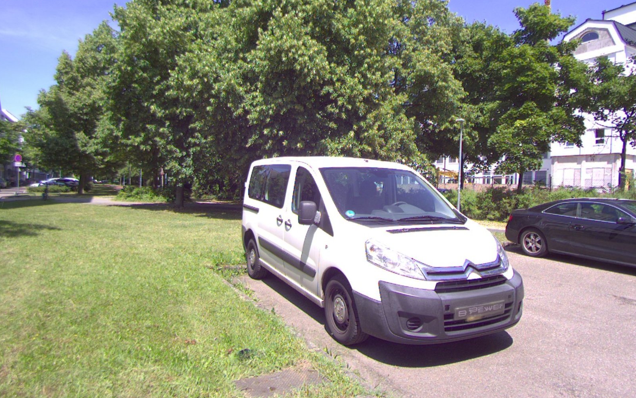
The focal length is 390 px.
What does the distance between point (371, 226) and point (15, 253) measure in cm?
509

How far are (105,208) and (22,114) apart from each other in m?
22.9

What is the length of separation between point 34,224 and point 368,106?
35.5 feet

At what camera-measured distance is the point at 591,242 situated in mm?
7803

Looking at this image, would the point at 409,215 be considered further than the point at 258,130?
No

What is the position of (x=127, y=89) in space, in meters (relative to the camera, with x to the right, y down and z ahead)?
(-8.47, -4.65, 17.37)

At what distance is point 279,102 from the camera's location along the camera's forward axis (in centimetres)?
1252

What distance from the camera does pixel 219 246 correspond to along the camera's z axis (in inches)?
318

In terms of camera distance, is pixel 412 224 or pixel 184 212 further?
pixel 184 212

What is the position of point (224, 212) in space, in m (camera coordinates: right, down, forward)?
(-4.20, 0.58, 17.55)

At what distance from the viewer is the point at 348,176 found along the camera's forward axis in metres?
6.85

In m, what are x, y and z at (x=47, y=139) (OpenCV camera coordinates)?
(-21.16, -4.46, 30.72)

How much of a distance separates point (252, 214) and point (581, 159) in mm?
49296

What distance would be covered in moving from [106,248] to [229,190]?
2790 cm

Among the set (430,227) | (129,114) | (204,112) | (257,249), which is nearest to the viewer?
(430,227)

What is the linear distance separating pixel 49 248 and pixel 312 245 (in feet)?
14.6

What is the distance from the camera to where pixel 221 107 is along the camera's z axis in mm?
13938

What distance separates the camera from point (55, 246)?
6.22 m

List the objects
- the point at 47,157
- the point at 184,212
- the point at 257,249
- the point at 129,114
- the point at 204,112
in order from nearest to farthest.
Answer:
the point at 257,249, the point at 204,112, the point at 184,212, the point at 129,114, the point at 47,157

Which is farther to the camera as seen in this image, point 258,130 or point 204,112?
point 204,112

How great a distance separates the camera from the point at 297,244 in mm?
4635

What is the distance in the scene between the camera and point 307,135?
527 inches

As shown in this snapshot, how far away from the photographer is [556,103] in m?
19.9
